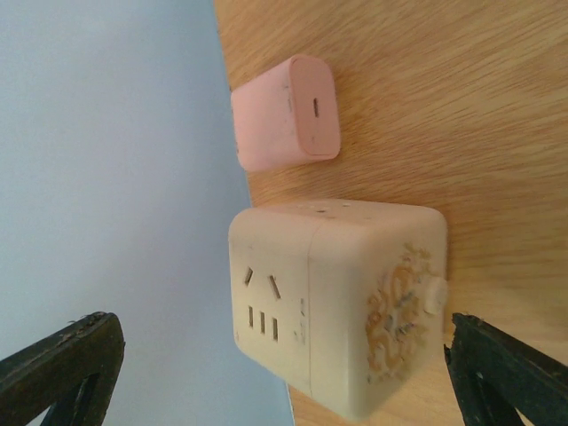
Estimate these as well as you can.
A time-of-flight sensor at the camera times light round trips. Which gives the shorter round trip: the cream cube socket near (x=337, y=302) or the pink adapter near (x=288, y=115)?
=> The cream cube socket.
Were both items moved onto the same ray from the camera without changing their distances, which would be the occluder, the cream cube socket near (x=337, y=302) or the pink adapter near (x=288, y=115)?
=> The cream cube socket.
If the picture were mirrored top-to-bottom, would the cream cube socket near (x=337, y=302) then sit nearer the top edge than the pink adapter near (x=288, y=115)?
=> Yes.
